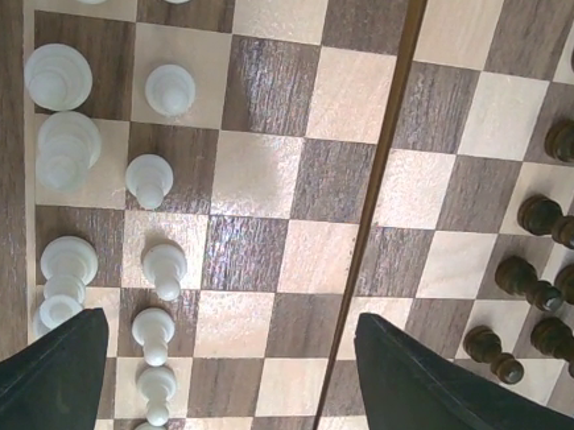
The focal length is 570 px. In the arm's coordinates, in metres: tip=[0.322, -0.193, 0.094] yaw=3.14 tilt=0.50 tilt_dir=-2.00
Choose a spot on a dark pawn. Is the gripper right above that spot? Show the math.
Dark pawn: at (482, 340)
Going straight down, the gripper lands at: (198, 234)
Offset right in the image ≈ 0.121 m
Offset up in the image ≈ -0.058 m
Image right, in the arm's axes = (cos(yaw), sin(yaw)) = (cos(3.14), sin(3.14)) = (-1.000, 0.002)
Image up, in the arm's axes = (-sin(yaw), cos(yaw)) = (-0.002, -1.000)
Move = offset right × image right + offset up × image up = 0.121 × (-1.000, 0.002) + (-0.058) × (-0.002, -1.000) = (-0.121, 0.058) m
New position = tip + move = (0.322, -0.193) + (-0.121, 0.058) = (0.201, -0.135) m
Distance to move = √((-0.121)² + 0.058²) = 0.134 m
Lined up (within 0.02 m)? 0.134 ≥ 0.02, so no
